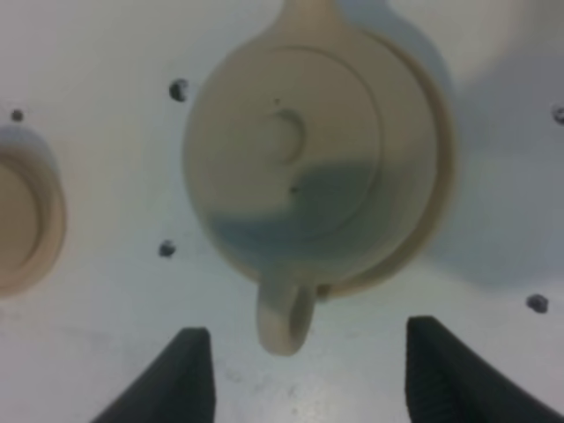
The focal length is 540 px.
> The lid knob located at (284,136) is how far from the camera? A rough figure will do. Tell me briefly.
Estimated at 6 inches.
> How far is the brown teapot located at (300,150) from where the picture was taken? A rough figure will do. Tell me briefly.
About 6 inches.
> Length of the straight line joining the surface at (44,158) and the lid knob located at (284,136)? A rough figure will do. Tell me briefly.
Roughly 6 inches.
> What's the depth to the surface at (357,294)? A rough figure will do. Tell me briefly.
Looks like 9 inches.
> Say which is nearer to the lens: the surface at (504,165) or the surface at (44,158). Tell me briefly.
It's the surface at (504,165).
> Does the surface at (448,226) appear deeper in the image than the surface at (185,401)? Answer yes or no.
Yes.
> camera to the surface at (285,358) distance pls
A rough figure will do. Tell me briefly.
Close to 9 inches.
